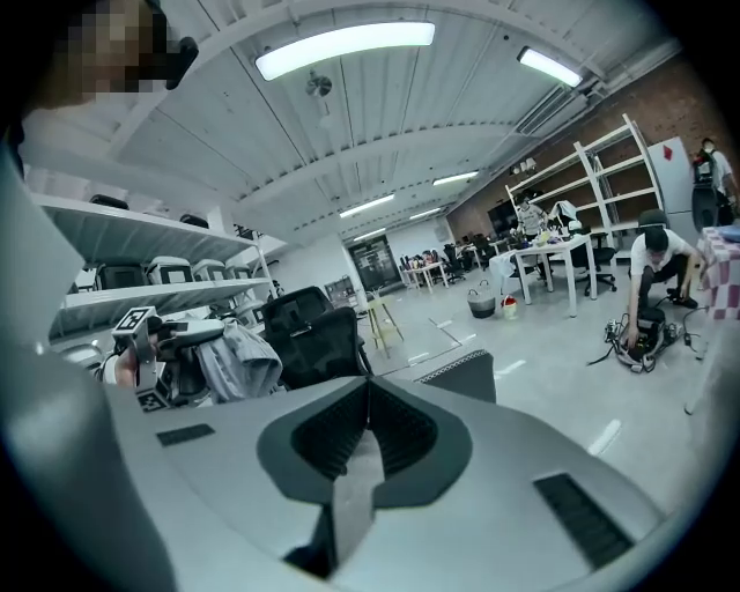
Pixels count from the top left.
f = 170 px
(1) Check: the garment at <238, 360> nearer than 0.1 metres to camera? Answer in JSON.
Solution: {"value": false}
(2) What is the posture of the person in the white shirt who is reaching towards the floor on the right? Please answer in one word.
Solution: Crouching
(3) In three-dimensional space, how far apart are the garment at <238, 360> and point <337, 208>? Measure in metres. Answer in JSON.
Solution: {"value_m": 4.66}
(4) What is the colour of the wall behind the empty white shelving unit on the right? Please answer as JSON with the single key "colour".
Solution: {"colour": "brown"}
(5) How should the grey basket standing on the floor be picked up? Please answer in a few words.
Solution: Lift it by its handles.
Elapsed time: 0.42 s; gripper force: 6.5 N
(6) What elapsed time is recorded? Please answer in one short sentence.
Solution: The recorded elapsed time is 0.42 s.
